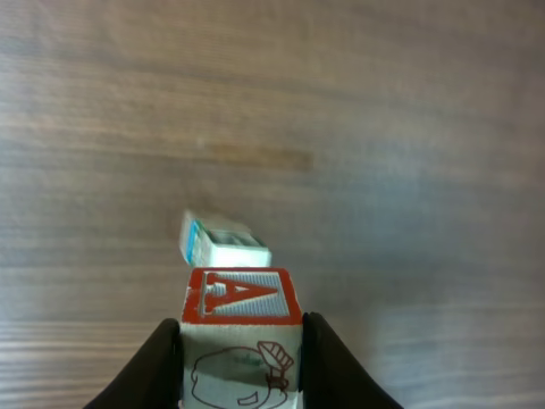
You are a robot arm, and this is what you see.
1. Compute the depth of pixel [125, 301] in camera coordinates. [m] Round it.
0.25
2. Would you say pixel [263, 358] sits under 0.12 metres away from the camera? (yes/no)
yes
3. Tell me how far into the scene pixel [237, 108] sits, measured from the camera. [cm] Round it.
25
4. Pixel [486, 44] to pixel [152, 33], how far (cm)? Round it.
27
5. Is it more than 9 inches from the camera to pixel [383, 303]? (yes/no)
yes
